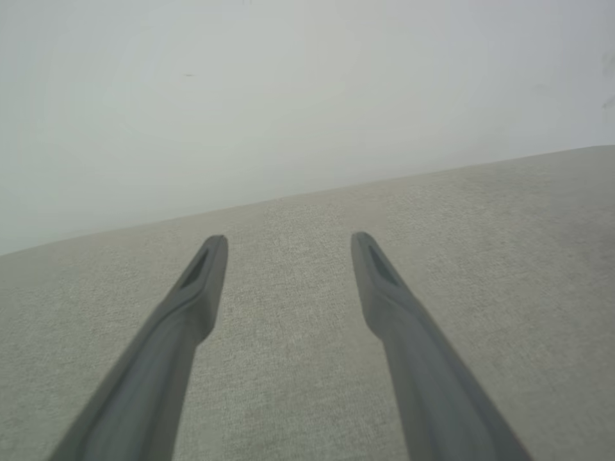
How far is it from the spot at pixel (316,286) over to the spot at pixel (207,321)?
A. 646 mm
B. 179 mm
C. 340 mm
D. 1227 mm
B.
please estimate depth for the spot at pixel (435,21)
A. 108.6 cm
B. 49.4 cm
B.
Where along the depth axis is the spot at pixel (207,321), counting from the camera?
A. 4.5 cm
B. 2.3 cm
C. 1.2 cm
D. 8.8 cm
D.
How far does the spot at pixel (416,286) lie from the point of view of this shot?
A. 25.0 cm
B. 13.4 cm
A.
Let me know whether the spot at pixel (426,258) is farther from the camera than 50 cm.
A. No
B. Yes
A.
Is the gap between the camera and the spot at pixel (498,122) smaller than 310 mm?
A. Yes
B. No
B.
